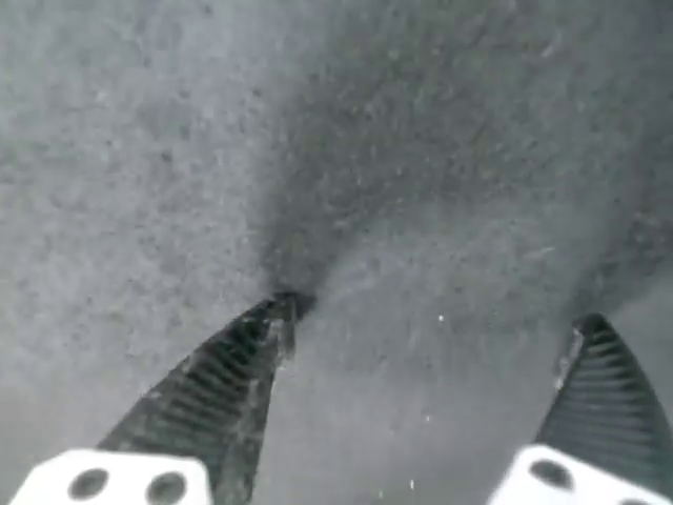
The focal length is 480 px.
What's the distance to the point at (273,261) from the camera position? Roughly is fine.
0.11m

From where the camera stands, is the point at (665,173) or the point at (282,280) closer?
the point at (665,173)

What's the range from the camera to the point at (248,109)? Roughly is fine.
0.09m

What's the as-the-crow-flies distance from the point at (22,94) to the point at (611,110)? Roughly is fine.
0.11m

For this image, determine the depth of the point at (611,110). Roughly is fine.
0.09m

What distance is the point at (353,153) from the camera at? Roughly is fine.
0.09m

Could you estimate how far the point at (22,94) is from the camera? Roughly is fine.
0.09m

